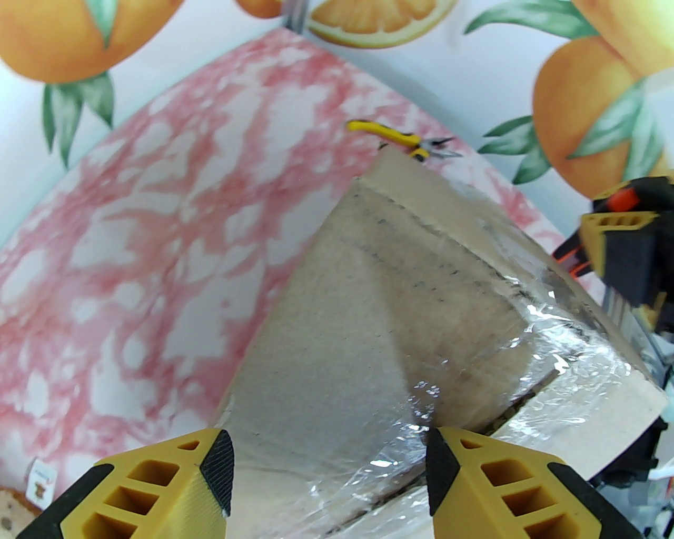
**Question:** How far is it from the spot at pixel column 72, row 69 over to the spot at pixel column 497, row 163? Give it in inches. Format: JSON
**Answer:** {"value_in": 23.9}

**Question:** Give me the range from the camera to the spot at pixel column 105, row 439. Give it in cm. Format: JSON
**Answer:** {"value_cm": 25.5}

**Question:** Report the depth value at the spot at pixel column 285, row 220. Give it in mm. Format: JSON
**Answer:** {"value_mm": 366}

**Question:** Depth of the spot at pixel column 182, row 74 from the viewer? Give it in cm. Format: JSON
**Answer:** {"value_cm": 41.2}

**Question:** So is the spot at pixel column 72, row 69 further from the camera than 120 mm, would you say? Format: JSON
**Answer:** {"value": true}

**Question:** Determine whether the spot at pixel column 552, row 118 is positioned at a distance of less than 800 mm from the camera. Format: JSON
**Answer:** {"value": true}

